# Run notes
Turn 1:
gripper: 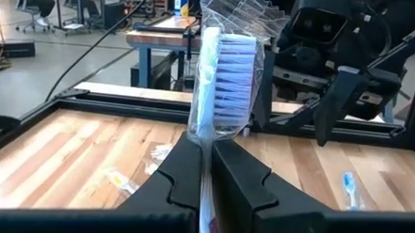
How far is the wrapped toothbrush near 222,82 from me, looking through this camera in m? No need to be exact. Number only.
0.10
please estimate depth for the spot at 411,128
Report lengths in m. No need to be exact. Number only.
0.59
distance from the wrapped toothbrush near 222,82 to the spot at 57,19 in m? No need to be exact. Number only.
5.59
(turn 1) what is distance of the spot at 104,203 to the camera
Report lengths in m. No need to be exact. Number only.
0.41
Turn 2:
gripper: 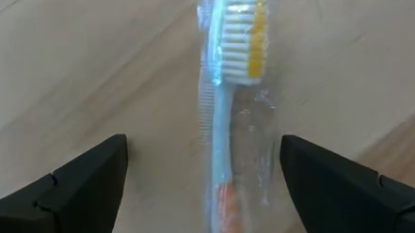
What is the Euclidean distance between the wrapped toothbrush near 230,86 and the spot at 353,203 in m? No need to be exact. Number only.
0.05
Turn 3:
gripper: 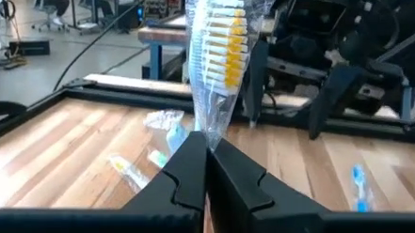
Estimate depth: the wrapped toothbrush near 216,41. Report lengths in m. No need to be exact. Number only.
0.10
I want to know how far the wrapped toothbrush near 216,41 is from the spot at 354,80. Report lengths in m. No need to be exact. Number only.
0.23
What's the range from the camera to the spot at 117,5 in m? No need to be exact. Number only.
4.87
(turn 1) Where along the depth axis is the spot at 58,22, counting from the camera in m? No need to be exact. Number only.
4.74
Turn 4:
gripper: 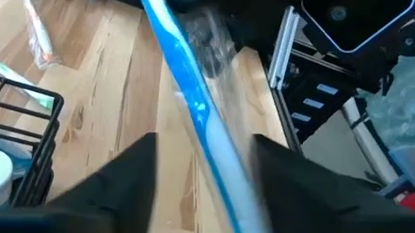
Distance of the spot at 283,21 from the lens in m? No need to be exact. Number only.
0.52
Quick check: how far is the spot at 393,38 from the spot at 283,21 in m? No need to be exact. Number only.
0.22
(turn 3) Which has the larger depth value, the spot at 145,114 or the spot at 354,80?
spot at 145,114
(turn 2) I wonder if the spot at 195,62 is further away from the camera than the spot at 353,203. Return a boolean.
True
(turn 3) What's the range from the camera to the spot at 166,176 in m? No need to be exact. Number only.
0.07
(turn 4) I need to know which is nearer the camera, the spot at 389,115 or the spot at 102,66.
spot at 102,66
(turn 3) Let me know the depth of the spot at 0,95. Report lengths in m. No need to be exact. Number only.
2.80
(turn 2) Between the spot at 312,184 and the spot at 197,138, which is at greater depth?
spot at 197,138
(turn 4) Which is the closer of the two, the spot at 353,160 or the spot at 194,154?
spot at 194,154
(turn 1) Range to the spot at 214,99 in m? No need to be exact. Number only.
0.10
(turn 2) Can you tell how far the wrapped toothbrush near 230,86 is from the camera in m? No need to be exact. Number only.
0.11
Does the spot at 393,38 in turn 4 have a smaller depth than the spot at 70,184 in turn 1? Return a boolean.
False
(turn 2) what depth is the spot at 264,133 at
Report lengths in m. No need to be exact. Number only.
0.12
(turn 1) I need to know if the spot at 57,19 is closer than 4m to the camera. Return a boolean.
False
